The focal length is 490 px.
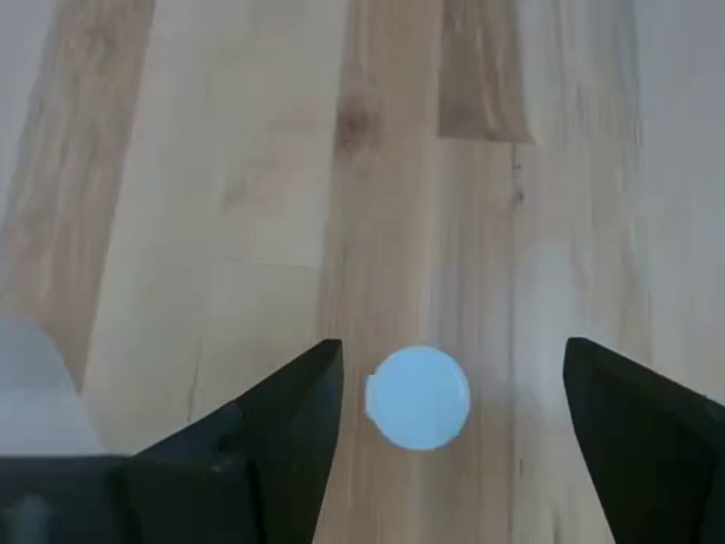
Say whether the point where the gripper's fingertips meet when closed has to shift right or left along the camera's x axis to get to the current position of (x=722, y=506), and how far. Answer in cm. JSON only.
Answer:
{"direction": "right", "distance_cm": 2.7}

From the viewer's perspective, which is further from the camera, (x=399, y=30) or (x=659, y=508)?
(x=399, y=30)

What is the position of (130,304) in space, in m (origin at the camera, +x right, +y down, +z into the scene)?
(-0.091, 0.013, 0.198)

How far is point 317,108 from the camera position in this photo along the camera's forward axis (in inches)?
8.46

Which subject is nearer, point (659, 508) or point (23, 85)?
point (659, 508)

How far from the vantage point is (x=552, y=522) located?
0.174 meters

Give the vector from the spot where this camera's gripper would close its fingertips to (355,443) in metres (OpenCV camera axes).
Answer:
(-0.019, 0.045, 0.075)

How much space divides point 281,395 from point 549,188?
0.535 ft

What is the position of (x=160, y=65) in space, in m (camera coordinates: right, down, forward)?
(-0.089, -0.092, 0.223)

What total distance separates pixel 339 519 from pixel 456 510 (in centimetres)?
4.3

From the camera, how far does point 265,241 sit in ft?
0.664

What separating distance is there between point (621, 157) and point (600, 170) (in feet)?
0.037

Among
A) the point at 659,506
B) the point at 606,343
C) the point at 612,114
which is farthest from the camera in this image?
the point at 612,114

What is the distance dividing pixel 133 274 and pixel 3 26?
0.445 feet

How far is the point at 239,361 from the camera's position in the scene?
192 millimetres

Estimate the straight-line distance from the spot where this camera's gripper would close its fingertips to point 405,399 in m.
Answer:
0.022

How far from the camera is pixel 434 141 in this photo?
209 mm

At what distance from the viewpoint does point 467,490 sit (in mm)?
178

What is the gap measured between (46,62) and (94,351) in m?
0.133

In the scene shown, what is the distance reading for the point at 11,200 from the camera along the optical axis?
8.28 inches

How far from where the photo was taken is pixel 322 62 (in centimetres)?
22.0

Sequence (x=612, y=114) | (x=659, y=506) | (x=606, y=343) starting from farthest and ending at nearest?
(x=612, y=114) > (x=606, y=343) > (x=659, y=506)

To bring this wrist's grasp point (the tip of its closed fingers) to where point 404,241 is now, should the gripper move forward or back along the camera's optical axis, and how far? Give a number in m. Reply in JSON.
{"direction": "forward", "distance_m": 0.092}

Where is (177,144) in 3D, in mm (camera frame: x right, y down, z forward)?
(-79, -54, 214)

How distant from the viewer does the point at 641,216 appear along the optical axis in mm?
198

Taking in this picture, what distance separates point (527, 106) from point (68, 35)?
0.209 meters

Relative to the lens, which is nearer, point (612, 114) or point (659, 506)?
point (659, 506)
